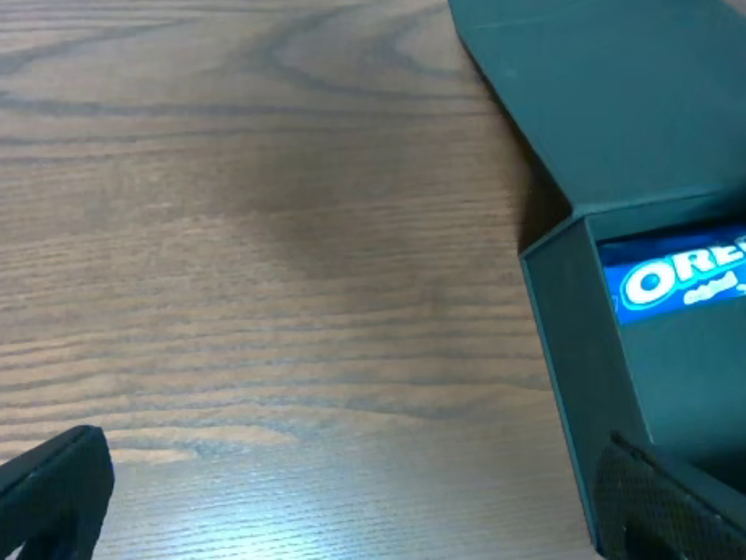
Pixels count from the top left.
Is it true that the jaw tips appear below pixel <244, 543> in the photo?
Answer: No.
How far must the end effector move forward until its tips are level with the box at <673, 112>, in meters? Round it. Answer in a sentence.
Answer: Looking down the gripper's axis, the fingertips are behind the box at <673, 112> by 0.25 m.
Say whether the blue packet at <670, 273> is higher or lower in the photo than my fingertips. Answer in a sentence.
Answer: The blue packet at <670, 273> is higher in the photo.
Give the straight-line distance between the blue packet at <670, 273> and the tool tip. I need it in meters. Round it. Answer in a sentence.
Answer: From the end effector fingertips to the blue packet at <670, 273> it is 0.27 m.
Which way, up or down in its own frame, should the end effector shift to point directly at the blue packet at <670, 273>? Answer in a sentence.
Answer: To aim directly at the blue packet at <670, 273>, the end effector must shift, in its own frame, down.
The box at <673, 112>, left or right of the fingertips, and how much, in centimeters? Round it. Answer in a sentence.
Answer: I need to move sideways to line up with the box at <673, 112>, and the move is 20 cm to the right.
